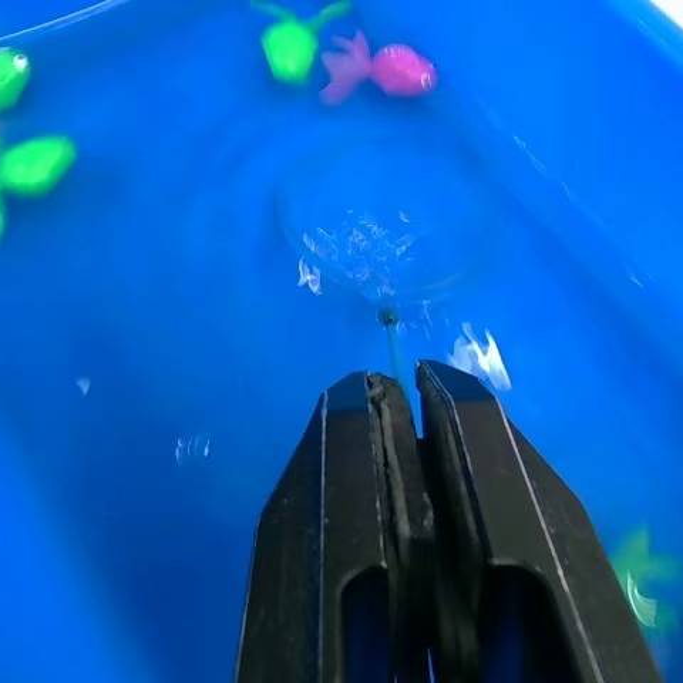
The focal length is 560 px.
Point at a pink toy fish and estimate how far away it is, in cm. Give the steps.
Location: (403, 74)
Endpoints: (328, 69), (427, 60)
Apparent size = √((427 − 328)² + (69 − 60)²) = 99 px
Real size ≈ 3.1 cm
Distance from the camera = focal length × real size / apparent size = 560 × 3.1 / 99 = 17.5 cm
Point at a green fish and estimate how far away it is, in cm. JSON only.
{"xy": [289, 41], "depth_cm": 17.4}
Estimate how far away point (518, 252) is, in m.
0.165
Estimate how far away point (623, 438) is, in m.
0.148
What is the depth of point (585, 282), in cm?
16.2
